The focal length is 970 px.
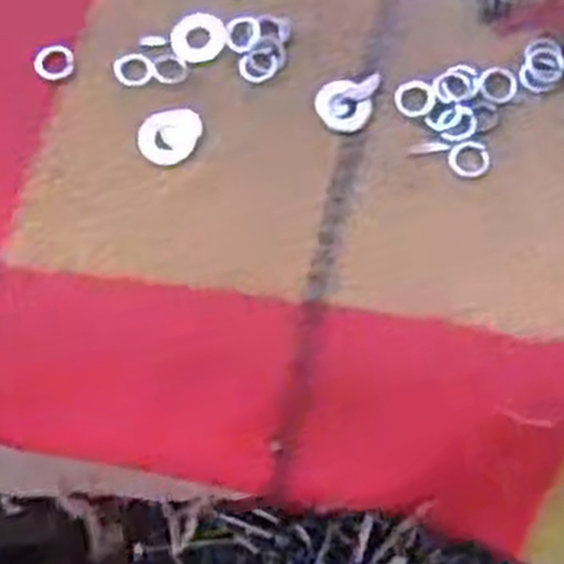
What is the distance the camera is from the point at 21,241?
286mm

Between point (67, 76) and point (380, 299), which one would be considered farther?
point (67, 76)

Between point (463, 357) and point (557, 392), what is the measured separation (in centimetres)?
2.8

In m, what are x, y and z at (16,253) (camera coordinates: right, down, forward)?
(-0.076, -0.009, 0.285)

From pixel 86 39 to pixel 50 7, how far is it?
1.8 centimetres

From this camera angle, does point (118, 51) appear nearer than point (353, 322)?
No

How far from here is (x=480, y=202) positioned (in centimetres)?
28.1

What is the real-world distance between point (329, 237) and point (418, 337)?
0.125 feet

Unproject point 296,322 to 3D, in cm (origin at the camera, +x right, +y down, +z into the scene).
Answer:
(0.4, 1.1, 27.8)

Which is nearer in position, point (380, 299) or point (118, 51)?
point (380, 299)

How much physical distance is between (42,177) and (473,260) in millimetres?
129

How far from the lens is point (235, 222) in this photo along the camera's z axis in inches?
11.25

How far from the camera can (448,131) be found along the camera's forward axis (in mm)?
287

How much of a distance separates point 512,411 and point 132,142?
0.136 metres

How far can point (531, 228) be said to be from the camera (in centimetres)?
27.7

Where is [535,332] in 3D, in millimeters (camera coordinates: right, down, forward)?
(70, 14, 267)

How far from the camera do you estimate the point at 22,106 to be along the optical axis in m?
0.299

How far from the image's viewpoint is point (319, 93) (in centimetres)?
29.4

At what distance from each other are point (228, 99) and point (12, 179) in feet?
0.224

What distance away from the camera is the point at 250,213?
28.6 centimetres

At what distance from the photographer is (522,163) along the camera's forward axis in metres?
0.283
